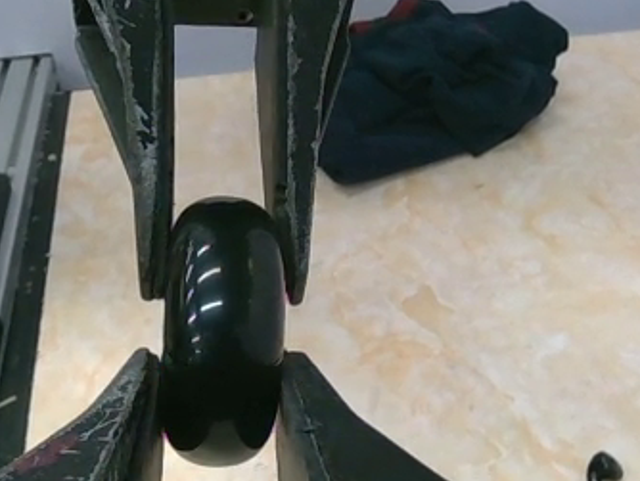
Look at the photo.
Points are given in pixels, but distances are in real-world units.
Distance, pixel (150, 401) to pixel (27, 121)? That's roughly 58.8 cm.
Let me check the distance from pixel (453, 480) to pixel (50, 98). It's about 52.4 cm.
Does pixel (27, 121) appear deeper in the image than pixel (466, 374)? yep
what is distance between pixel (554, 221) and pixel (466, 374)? About 15.8 cm apart.
